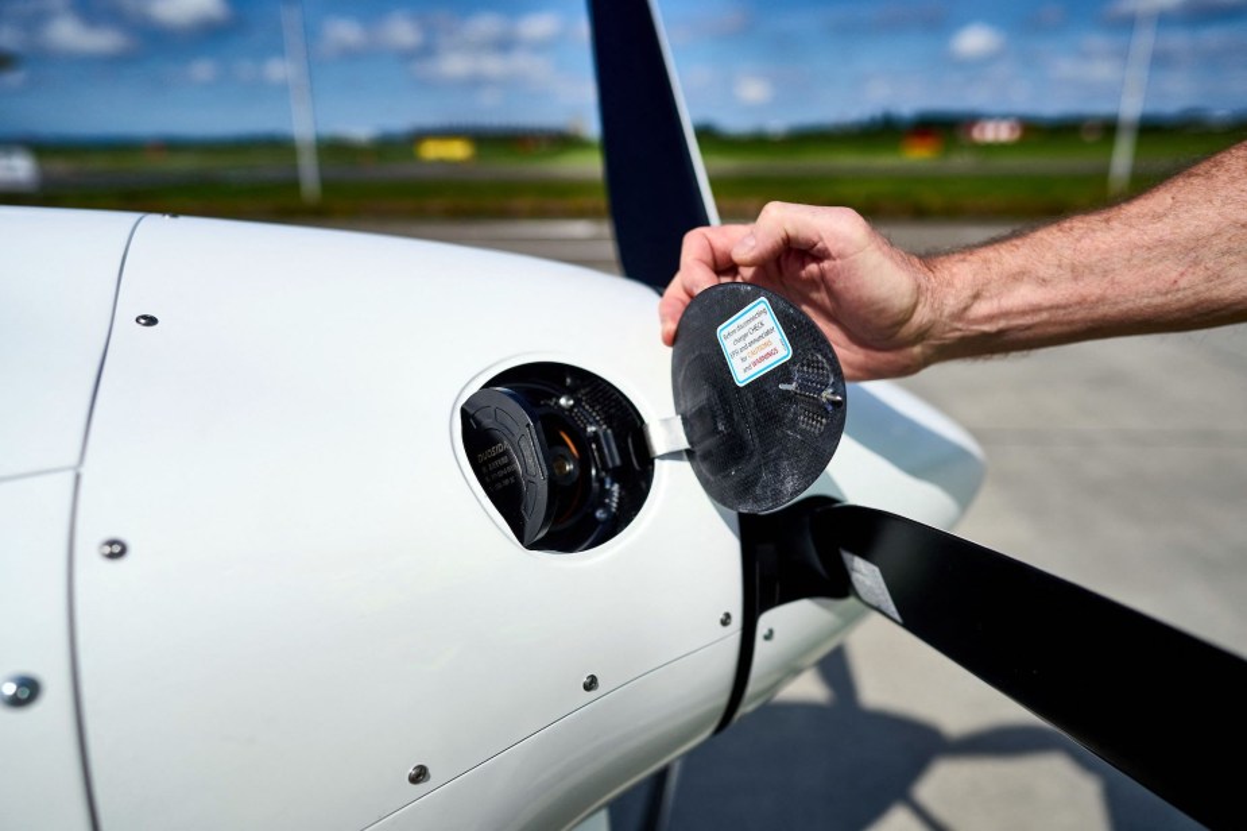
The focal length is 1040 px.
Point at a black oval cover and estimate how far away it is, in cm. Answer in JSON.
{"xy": [755, 397], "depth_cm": 49.0}
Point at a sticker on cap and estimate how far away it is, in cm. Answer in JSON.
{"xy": [754, 341], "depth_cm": 48.8}
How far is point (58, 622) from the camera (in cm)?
37.0
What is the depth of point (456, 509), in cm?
45.0
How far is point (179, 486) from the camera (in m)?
0.401
